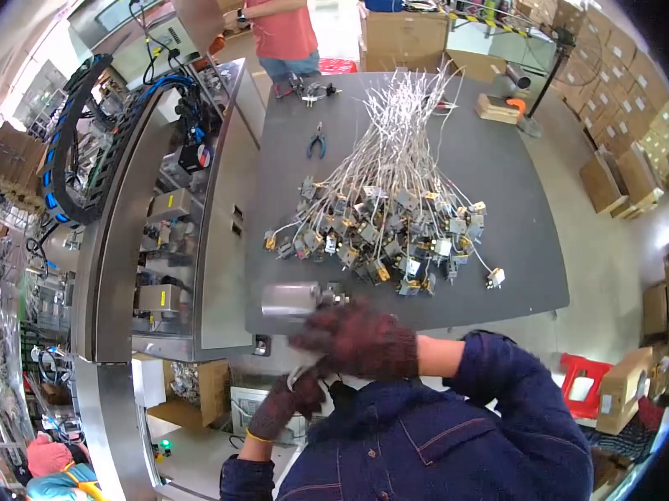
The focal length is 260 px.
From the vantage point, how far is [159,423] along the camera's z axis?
88.6cm

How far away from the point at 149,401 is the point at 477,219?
1.135 meters

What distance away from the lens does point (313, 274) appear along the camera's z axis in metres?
0.648

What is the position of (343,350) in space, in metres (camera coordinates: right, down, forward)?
(0.012, 0.120, 0.293)

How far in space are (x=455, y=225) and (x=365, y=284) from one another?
0.848 ft

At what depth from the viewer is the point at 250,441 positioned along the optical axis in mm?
312

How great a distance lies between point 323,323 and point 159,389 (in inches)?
28.82

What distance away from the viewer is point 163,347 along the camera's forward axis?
884mm

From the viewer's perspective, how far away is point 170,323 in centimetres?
74.3

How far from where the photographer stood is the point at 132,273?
517mm

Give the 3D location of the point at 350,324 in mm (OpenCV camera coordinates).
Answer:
(20, 92, 311)

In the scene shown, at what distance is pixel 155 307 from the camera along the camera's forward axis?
516 mm

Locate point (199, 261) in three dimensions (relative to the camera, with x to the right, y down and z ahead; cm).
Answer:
(-45.9, 3.5, 78.9)

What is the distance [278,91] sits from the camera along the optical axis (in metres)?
0.881

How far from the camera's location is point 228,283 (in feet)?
3.300
